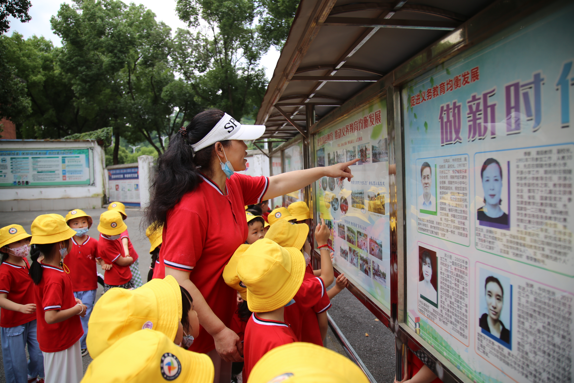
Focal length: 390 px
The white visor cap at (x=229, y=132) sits 136.6 centimetres from the camera.
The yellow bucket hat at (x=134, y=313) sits 99.6 centimetres from the camera.
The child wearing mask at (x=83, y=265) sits 268.1 centimetres from the camera.
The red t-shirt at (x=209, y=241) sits 131.1 centimetres from the camera.
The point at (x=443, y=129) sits 116.8 centimetres from the camera.
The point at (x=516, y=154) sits 93.3 centimetres from the camera.
